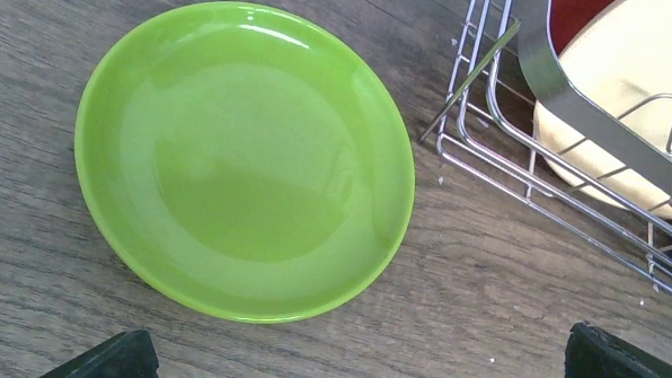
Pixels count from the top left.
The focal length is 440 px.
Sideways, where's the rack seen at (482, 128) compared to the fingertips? right by 81 millimeters
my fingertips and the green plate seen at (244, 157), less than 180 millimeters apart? yep
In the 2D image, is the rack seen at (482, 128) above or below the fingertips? above
